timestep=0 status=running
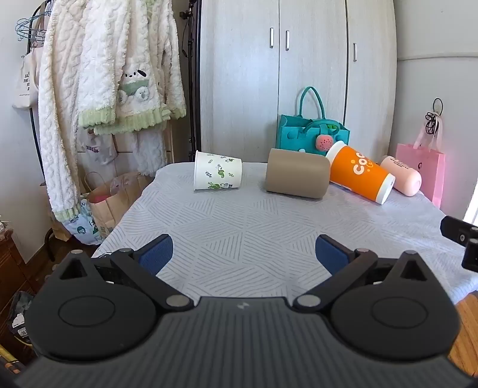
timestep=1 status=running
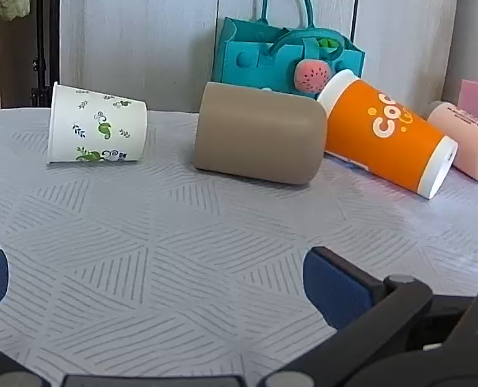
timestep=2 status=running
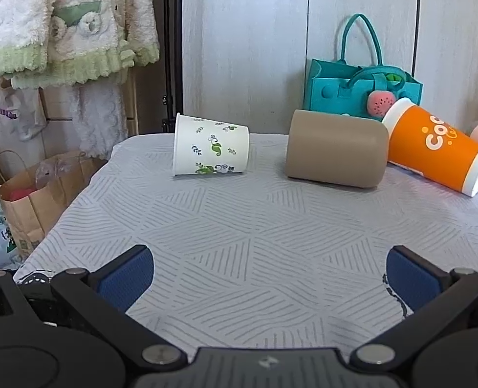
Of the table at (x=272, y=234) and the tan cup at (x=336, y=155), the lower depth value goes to the table.
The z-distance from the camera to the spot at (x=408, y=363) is 0.058 m.
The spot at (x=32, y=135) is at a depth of 1.132 m.
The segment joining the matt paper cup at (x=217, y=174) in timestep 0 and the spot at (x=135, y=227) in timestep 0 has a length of 0.159 m.
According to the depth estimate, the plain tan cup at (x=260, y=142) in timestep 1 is 0.371 m from the camera.
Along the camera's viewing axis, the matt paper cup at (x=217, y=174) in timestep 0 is 0.370 m out.
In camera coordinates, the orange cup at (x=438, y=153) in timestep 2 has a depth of 0.370 m.
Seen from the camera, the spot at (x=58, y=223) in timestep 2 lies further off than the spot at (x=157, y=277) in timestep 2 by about 0.047 m.
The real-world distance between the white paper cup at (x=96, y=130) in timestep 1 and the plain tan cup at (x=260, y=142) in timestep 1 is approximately 0.133 m.
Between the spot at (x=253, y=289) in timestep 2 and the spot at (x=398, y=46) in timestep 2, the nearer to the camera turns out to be the spot at (x=253, y=289) in timestep 2.
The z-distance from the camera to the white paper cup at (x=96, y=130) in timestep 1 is 0.356 m.
